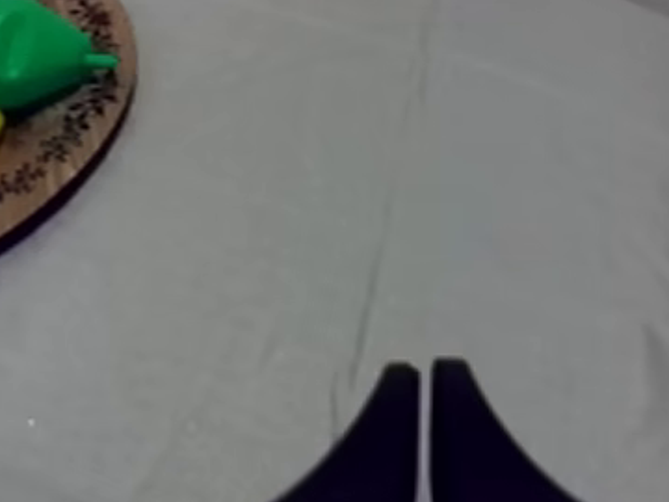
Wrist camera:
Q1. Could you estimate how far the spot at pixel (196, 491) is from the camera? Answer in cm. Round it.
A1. 26 centimetres.

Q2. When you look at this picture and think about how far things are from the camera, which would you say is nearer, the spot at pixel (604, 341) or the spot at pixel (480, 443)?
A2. The spot at pixel (480, 443).

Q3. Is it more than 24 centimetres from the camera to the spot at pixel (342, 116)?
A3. Yes.

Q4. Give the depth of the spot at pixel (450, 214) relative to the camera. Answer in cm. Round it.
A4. 37 centimetres.

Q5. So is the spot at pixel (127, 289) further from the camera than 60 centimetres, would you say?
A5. No.

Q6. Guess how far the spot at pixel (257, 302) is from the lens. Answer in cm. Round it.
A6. 32 centimetres.

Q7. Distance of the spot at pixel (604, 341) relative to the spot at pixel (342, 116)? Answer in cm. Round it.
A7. 19 centimetres.

